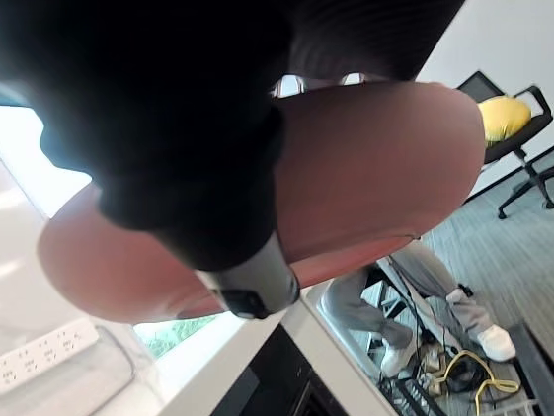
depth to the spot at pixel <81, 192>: 8.6cm
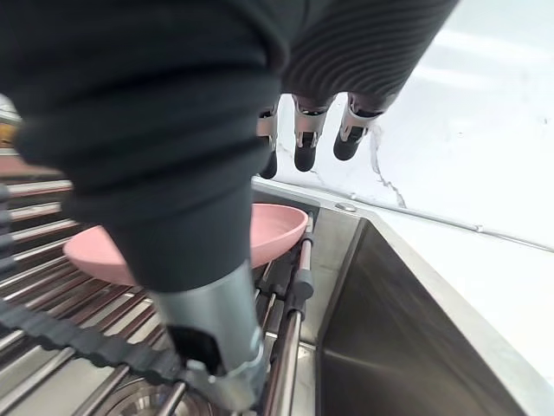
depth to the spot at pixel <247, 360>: 6.8cm
